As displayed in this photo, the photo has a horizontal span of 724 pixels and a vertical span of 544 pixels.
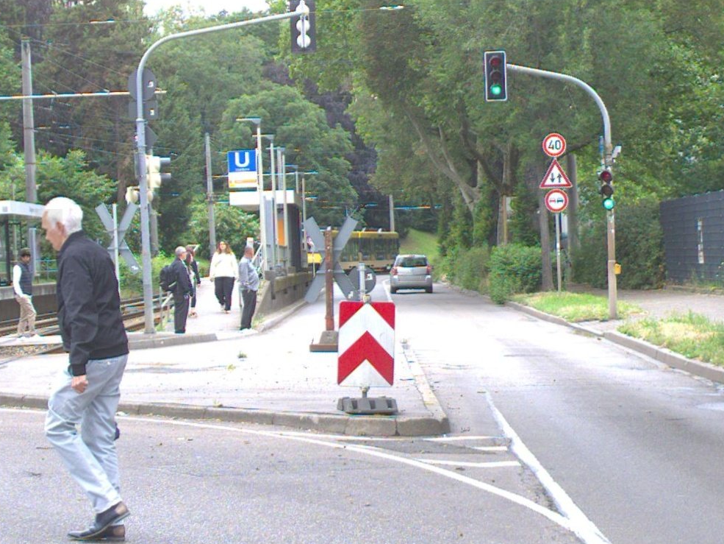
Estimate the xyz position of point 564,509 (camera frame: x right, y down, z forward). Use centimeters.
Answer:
(124, 144, 1534)

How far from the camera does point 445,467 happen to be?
18257mm

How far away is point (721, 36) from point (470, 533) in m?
67.5

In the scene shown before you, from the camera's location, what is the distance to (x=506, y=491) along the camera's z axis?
16.4m

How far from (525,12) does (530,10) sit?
215 centimetres

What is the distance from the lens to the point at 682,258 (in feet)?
250

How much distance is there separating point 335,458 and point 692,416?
6.10m

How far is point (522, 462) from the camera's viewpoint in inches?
741

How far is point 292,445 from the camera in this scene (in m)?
19.9

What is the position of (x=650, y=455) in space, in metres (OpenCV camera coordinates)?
(2.25, 1.42, 19.62)

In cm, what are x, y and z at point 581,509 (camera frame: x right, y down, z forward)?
(135, 145, 1544)

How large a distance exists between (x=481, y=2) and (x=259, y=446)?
48671mm

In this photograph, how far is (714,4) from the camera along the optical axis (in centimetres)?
7380

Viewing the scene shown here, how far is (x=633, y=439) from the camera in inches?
838

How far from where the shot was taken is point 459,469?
1796 cm

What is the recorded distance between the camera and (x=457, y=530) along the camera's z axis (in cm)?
1403

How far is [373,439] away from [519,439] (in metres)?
1.24
